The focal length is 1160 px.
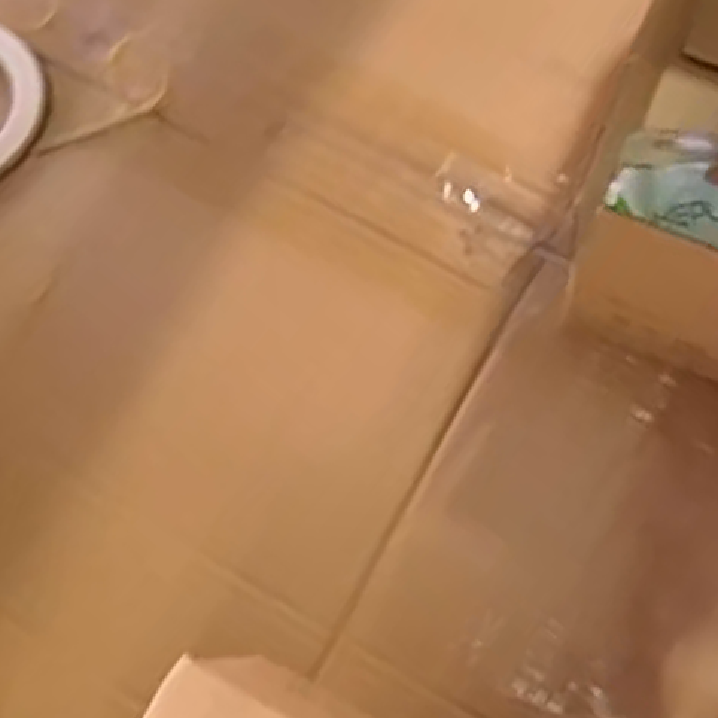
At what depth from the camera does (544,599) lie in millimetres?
611

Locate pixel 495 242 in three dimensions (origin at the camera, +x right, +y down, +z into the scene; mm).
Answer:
(78, -66, 653)

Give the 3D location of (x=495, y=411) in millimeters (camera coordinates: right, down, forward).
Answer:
(74, 28, 631)

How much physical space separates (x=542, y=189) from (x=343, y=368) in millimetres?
152

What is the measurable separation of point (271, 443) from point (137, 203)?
0.166 metres

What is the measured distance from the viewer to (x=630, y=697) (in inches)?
23.63

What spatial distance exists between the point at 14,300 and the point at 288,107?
0.625ft

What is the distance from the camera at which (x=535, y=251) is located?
2.120ft

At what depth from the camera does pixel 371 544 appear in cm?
62.7

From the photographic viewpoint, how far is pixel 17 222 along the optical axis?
0.704m

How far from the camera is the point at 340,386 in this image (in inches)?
25.47

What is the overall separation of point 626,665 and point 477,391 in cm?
16.0

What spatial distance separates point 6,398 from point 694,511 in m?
0.379

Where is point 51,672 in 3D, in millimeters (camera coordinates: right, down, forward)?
(-152, 155, 629)

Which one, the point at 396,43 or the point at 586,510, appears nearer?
the point at 586,510

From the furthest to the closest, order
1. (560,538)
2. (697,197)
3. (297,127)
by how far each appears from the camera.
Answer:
(297,127)
(560,538)
(697,197)

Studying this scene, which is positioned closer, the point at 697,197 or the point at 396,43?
the point at 697,197

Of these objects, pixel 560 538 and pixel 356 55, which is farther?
pixel 356 55

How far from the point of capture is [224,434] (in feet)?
2.146

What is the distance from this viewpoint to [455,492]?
626 millimetres

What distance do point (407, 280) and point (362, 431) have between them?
87mm

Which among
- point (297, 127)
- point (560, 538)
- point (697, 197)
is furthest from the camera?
point (297, 127)

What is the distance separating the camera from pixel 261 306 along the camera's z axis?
66.7 centimetres
